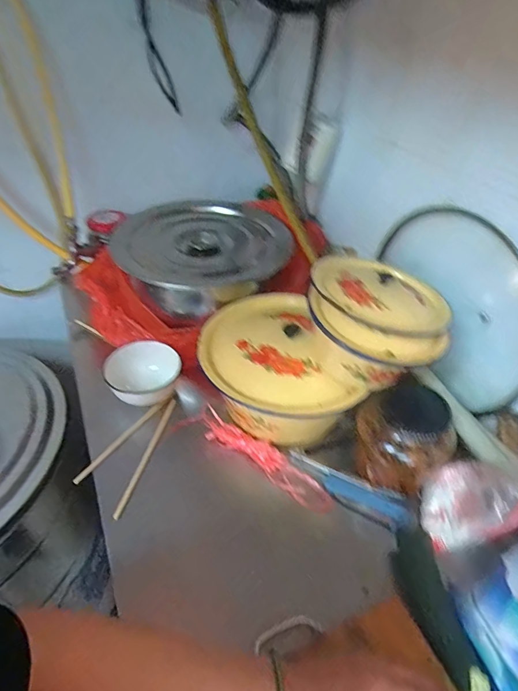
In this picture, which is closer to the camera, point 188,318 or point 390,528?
point 390,528

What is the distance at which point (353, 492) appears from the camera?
54.5 centimetres

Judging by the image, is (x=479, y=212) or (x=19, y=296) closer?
(x=479, y=212)

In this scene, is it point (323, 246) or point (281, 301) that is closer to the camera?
point (281, 301)

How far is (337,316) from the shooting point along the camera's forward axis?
476 millimetres

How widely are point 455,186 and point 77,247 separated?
63.6 cm

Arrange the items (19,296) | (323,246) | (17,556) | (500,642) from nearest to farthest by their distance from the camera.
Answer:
(500,642)
(17,556)
(323,246)
(19,296)

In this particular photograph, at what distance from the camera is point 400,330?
47.2 centimetres

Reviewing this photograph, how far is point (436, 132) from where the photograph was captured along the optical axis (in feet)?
1.877

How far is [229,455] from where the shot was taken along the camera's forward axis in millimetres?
605

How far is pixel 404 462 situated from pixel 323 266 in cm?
25.8

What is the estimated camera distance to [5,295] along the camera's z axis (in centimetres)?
89.1

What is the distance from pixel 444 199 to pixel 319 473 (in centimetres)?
41.3

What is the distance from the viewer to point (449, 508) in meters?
0.505

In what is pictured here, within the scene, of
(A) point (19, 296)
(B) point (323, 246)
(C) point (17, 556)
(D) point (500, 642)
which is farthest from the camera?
(A) point (19, 296)

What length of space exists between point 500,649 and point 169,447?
1.417 feet

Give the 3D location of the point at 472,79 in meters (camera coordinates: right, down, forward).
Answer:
(0.264, -0.328, 0.515)

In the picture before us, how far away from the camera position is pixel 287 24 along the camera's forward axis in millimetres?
743

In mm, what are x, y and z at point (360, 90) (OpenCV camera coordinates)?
(159, -399, 653)

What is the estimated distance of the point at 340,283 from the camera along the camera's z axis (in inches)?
19.49

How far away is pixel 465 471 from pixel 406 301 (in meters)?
0.220

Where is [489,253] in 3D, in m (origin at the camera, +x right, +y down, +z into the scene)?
(0.301, -0.120, 0.545)

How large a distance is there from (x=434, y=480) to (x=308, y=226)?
1.614 ft
